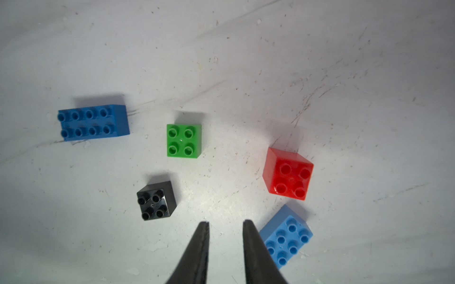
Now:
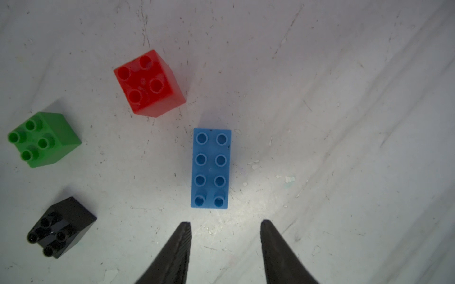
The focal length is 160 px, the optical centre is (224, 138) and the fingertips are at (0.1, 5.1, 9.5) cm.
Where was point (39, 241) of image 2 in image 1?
[143, 205]
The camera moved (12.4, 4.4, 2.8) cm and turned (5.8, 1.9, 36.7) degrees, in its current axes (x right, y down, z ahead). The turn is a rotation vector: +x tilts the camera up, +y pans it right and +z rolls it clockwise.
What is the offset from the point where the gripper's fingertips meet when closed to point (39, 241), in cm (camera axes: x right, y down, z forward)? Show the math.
In image 1: (143, 205)
Lens distortion: small
With the camera's turn undone = (143, 205) rotated by (-5.8, -1.9, -36.7) degrees = (197, 266)
Parallax in x = 197 - 39 = 158 px
Pixels from centre = 197 - 224 = -27 px
Depth = (focal length × move right - pixels from centre × move ahead) / parallax = (160 × 12.4 - (-27) × 2.8) / 158 = (1984 - (-75.6)) / 158 = 2059.6 / 158 = 13.0 cm
Right of the camera ≈ -15.1 cm
Down from the camera ≈ 7.8 cm
Offset = (right, down, depth) - fingertips = (-15.1, 7.8, 13.0) - (0.1, 5.1, 9.5) = (-15.2, 2.7, 3.5) cm
Is that point where the fingertips would close? no
